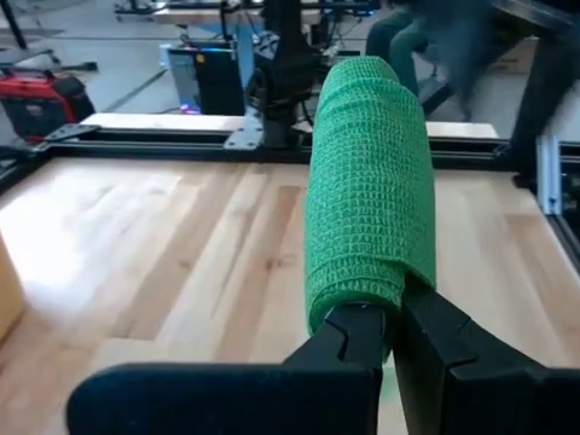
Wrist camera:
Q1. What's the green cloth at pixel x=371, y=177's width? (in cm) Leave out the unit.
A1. 3.4

